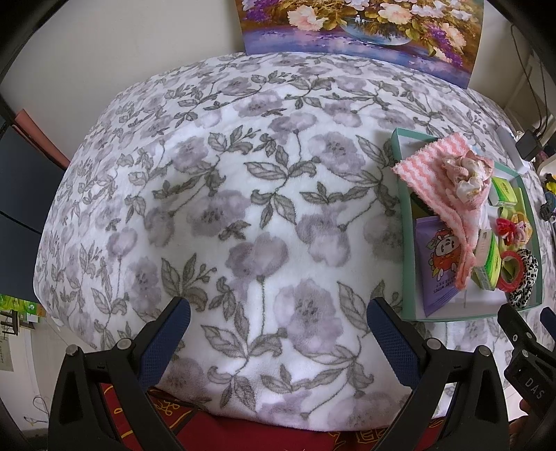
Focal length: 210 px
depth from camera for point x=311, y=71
~318 mm
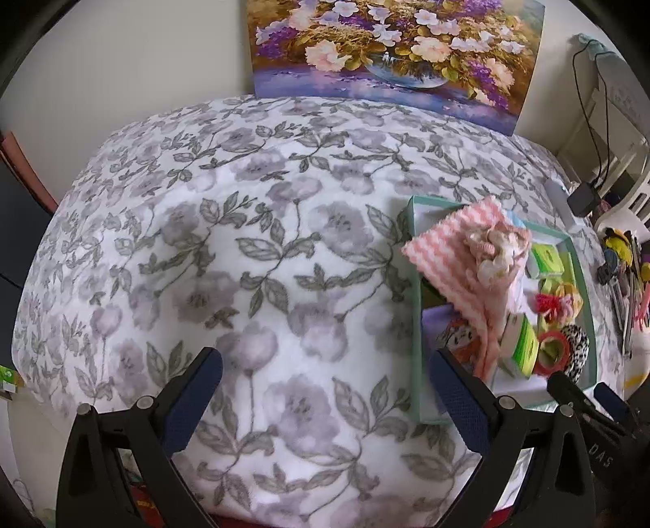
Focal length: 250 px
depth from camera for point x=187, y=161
~334 mm
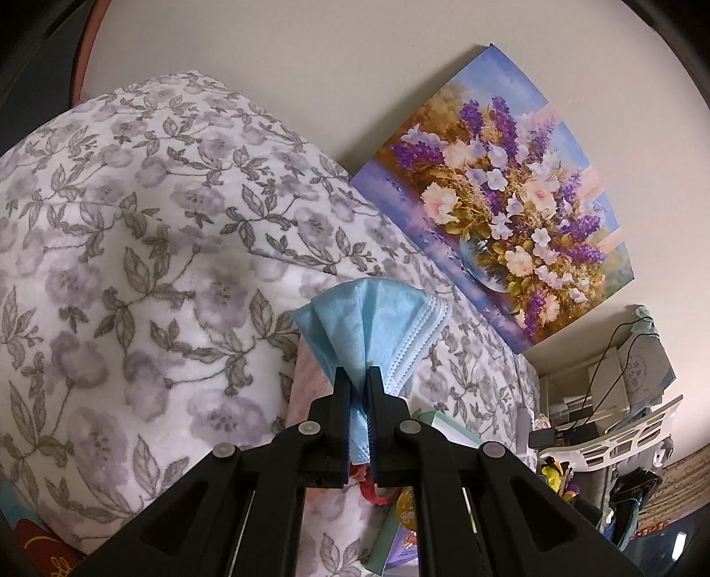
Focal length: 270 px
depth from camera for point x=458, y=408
~403 mm
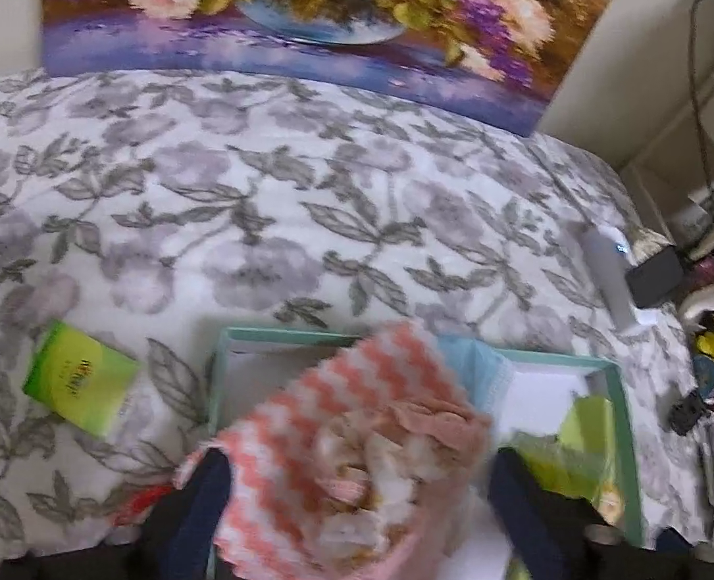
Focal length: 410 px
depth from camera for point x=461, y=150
~394 mm
